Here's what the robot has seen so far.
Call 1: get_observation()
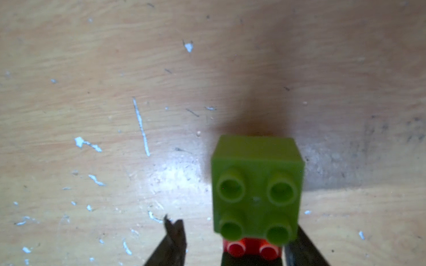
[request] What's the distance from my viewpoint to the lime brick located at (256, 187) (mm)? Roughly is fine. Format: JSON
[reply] {"estimate_mm": 71}
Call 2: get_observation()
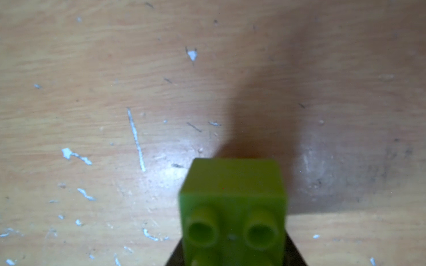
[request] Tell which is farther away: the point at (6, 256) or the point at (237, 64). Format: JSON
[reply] {"estimate": "point at (6, 256)"}
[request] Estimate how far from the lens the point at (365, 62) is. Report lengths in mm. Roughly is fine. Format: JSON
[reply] {"estimate_mm": 67}
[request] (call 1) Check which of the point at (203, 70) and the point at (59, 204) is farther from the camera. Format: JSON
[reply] {"estimate": "point at (59, 204)"}
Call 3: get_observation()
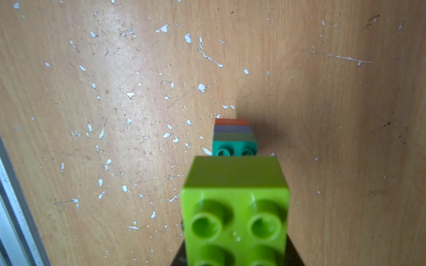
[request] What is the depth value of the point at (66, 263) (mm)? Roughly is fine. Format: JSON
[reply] {"estimate_mm": 301}
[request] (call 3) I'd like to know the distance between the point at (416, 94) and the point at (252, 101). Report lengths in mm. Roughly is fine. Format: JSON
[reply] {"estimate_mm": 200}
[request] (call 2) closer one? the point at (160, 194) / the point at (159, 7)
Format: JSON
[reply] {"estimate": "point at (159, 7)"}
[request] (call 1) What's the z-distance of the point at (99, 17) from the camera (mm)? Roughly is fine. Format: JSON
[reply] {"estimate_mm": 93}
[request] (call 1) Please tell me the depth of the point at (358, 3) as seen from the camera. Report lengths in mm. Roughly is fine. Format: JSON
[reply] {"estimate_mm": 70}
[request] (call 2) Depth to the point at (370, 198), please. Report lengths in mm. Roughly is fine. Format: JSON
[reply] {"estimate_mm": 88}
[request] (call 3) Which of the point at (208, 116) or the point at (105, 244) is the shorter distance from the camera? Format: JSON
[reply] {"estimate": "point at (208, 116)"}
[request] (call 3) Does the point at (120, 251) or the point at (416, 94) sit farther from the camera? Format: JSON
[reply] {"estimate": "point at (120, 251)"}
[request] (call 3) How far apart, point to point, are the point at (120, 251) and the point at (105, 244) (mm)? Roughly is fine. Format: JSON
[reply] {"estimate_mm": 22}
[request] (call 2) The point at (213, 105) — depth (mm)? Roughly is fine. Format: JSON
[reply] {"estimate_mm": 85}
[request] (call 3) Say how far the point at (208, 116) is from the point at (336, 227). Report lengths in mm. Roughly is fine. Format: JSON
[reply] {"estimate_mm": 234}
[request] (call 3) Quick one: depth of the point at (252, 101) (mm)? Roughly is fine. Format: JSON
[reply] {"estimate_mm": 219}
